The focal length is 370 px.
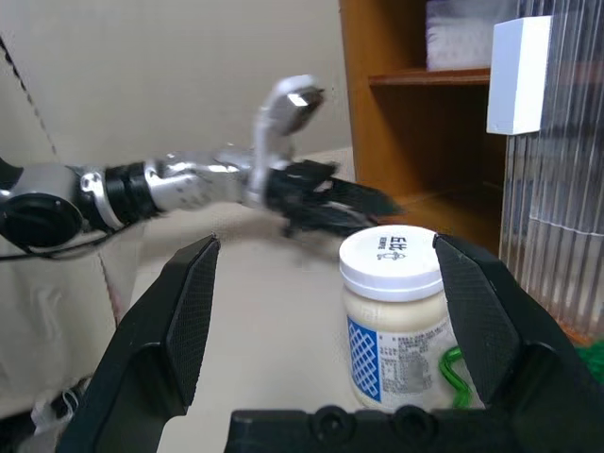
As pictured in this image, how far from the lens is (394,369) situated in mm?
184

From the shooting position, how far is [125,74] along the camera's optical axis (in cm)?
83.7

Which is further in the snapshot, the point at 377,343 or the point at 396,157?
the point at 396,157

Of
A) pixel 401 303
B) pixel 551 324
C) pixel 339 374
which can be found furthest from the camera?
pixel 339 374

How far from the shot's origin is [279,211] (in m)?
0.347

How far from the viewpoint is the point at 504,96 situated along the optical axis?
19.1 cm

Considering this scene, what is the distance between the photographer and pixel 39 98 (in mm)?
823

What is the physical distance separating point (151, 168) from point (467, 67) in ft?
0.959

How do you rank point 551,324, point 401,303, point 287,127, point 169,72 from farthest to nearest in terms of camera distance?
1. point 169,72
2. point 287,127
3. point 401,303
4. point 551,324

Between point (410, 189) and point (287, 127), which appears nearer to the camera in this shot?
point (287, 127)

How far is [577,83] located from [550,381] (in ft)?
0.562

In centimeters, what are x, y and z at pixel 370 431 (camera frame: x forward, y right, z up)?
(6.0, 1.3, -3.3)

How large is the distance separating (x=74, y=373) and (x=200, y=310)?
1.211 metres

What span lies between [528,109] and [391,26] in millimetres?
210

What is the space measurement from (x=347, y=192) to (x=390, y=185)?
0.106m

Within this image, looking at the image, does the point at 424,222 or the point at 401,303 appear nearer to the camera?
the point at 401,303

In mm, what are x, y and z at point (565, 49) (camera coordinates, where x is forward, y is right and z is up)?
(175, 131, 86)

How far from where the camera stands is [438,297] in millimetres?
172

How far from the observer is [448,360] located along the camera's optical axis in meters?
0.185

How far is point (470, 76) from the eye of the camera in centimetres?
24.7

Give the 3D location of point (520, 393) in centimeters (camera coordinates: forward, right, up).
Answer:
(7.1, 4.4, -3.2)

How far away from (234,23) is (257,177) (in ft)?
2.131

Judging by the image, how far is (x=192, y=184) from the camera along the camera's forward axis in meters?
0.364
